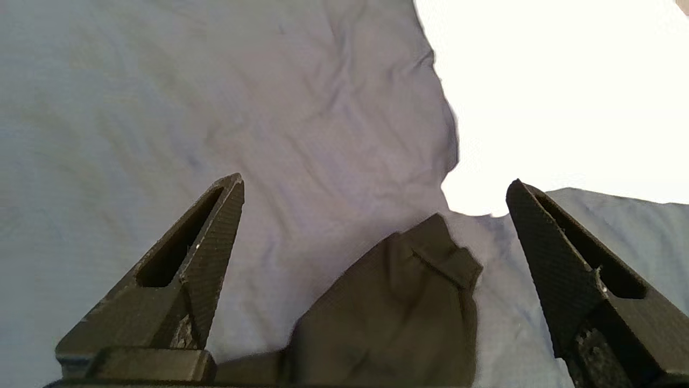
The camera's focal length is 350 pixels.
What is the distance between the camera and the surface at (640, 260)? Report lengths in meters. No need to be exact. The camera is 0.44 meters from the surface at (640, 260).
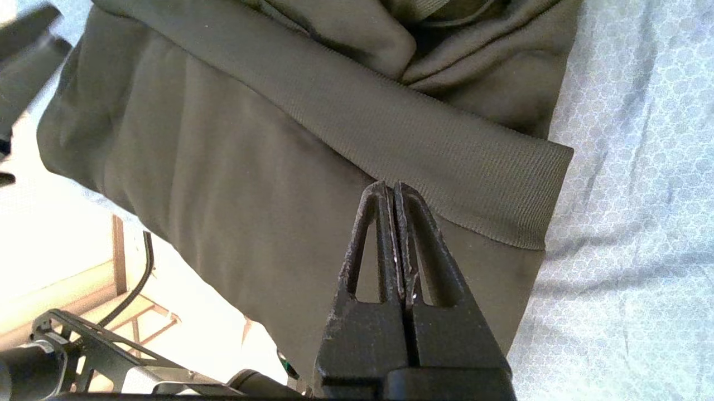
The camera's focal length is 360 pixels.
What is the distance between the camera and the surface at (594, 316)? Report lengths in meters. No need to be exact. The camera is 0.23 meters from the surface at (594, 316).
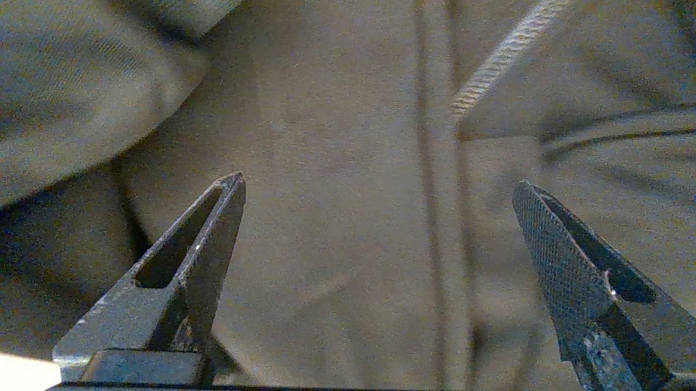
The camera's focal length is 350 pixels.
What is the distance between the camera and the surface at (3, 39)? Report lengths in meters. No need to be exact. The camera is 0.17 meters from the surface at (3, 39).
